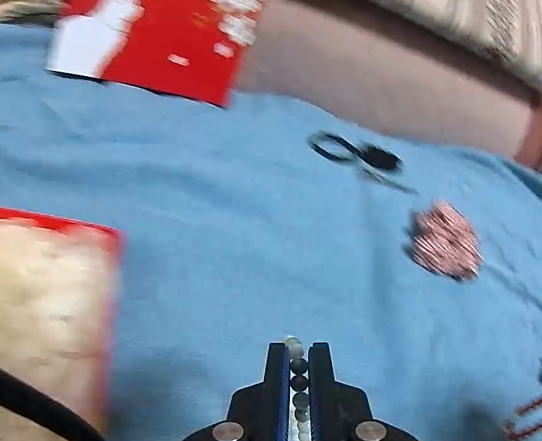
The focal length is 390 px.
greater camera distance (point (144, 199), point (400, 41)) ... point (400, 41)
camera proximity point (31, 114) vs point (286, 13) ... point (31, 114)
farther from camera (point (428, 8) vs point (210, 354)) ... point (428, 8)
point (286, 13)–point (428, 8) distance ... 20 cm
